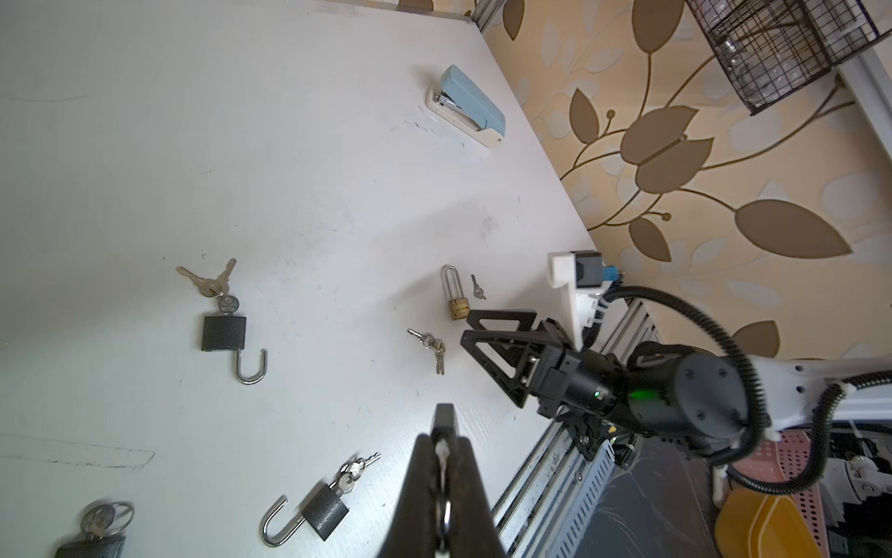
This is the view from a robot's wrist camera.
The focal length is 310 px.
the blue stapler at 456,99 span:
5.5 inches.
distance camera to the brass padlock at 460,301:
17.1 inches.
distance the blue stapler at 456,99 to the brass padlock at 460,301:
12.5 inches.
